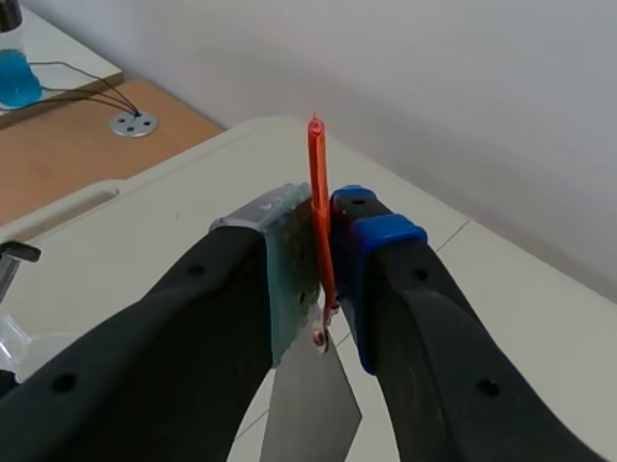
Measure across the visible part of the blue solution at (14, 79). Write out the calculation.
Real size ~ 9.2 cm
Opposite edges: (4, 50), (23, 105)
Apparent size = sqrt((23 - 4)**2 + (105 - 50)**2) = 58 px
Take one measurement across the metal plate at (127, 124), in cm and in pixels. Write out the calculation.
Real size ~ 7.6 cm
Opposite edges: (110, 123), (156, 123)
Apparent size = 156 - 110 = 46 px
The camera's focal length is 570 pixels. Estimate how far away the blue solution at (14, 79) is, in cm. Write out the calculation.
Distance = focal length * real size / apparent size = 570 * 9.2 / 58 = 90.4 cm
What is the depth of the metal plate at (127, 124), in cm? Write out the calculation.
Distance = focal length * real size / apparent size = 570 * 7.6 / 46 = 94.2 cm
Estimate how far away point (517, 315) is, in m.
0.492
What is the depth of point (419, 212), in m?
0.574
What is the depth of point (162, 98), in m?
1.034
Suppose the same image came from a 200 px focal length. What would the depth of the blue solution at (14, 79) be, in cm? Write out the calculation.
Distance = focal length * real size / apparent size = 200 * 9.2 / 58 = 31.7 cm
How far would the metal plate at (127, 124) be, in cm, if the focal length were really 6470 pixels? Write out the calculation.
Distance = focal length * real size / apparent size = 6470 * 7.6 / 46 = 1069.0 cm
